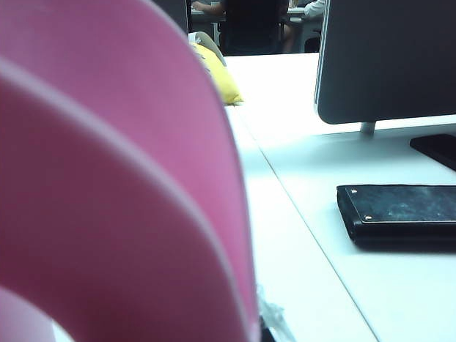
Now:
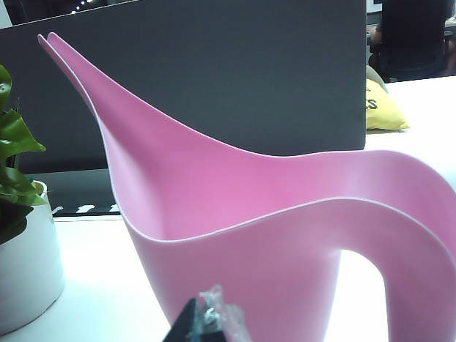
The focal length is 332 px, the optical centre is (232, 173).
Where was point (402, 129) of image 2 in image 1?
[236, 103]
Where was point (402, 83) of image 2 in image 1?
[241, 57]
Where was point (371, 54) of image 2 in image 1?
[219, 33]
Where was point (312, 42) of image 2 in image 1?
out of view
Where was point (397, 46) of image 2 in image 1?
[240, 25]
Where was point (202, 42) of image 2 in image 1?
out of view
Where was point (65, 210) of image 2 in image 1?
out of view
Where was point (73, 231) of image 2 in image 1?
out of view
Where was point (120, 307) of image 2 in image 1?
out of view
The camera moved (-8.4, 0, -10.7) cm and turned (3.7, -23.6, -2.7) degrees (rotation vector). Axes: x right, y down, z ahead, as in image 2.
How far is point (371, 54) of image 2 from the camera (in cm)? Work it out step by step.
In image 1: (219, 33)
Lens distortion: small
With the camera's turn undone = (219, 33) rotated by (-3.7, 23.6, 2.7) degrees = (367, 51)
Shift in x = 367 - 371 = -4 px, too small to triangulate
Depth: about 305.6 cm
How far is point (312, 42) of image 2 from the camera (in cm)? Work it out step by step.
In image 1: out of view, so can't triangulate
Depth: about 54.0 cm
